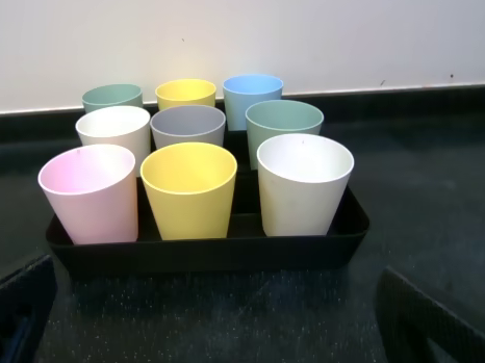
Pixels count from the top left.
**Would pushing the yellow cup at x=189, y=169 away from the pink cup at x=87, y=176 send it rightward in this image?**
yes

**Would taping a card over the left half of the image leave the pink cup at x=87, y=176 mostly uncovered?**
no

